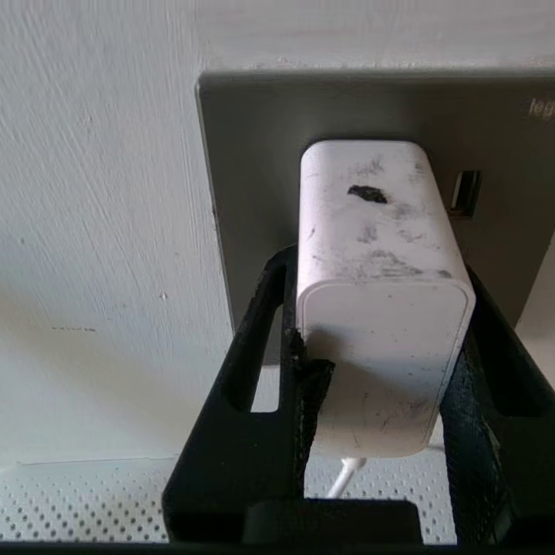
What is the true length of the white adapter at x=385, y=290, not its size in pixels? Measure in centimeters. 7.2 cm.
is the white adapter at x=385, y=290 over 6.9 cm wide No.
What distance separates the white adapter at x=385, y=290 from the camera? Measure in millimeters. 85 mm.
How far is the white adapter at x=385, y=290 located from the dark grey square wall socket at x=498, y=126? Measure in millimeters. 54 mm.
